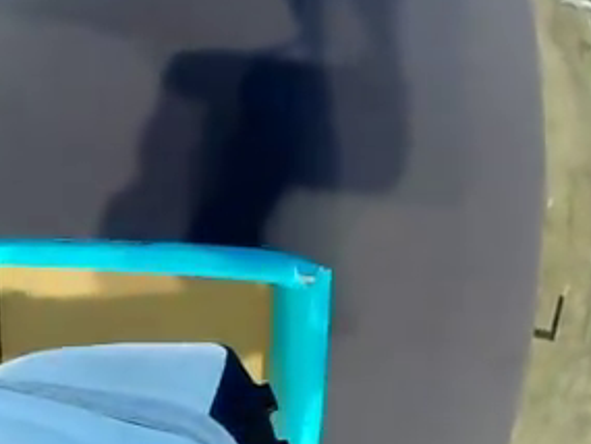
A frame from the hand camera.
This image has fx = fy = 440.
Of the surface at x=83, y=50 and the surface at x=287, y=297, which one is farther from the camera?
The surface at x=83, y=50
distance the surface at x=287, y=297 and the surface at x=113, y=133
17.6 cm
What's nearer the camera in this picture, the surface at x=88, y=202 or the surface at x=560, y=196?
The surface at x=88, y=202
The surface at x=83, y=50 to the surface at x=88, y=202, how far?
12.4 cm
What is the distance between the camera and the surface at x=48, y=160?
29.2 cm
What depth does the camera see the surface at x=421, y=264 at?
33.3 cm
